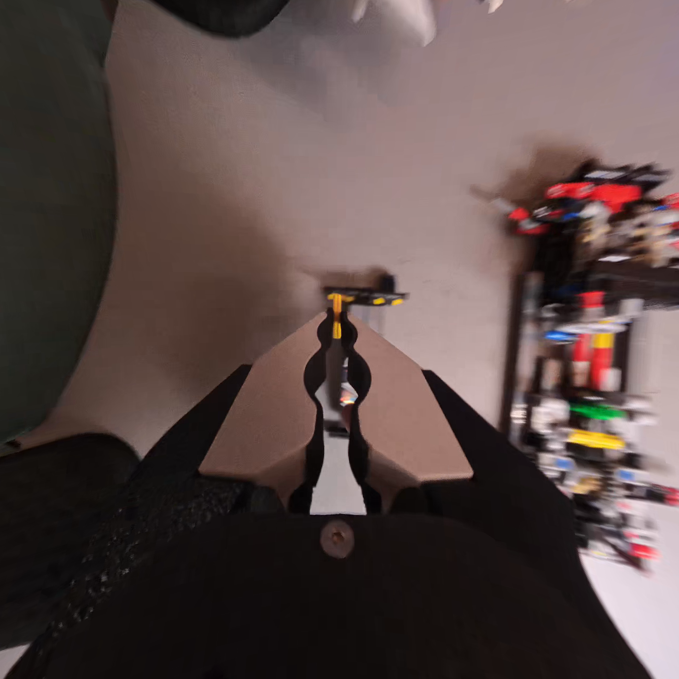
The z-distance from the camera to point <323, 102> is 219mm.
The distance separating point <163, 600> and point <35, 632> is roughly 277mm.
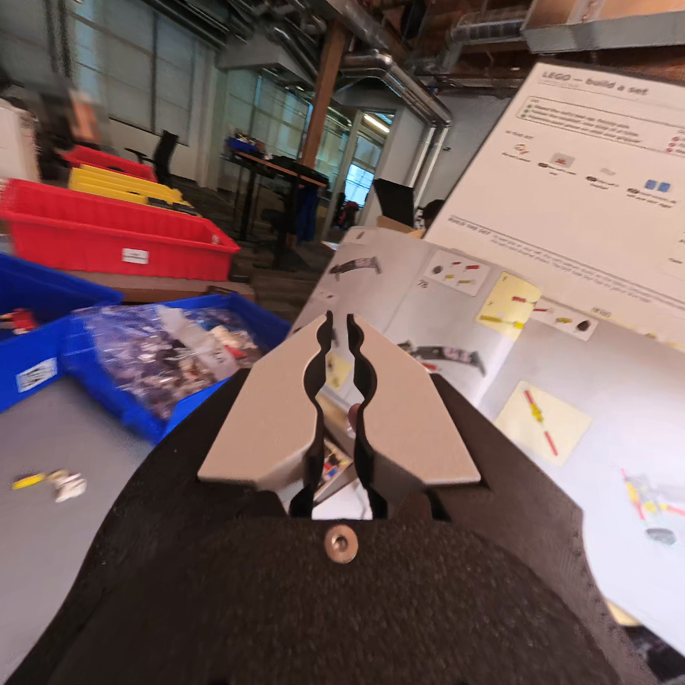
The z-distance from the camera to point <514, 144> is 303mm.
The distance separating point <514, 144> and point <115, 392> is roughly 546mm.
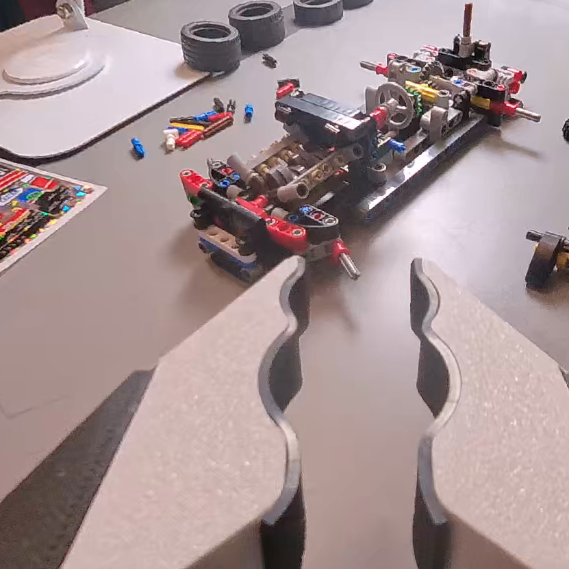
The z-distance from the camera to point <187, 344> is 104mm.
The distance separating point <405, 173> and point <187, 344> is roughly 224mm.
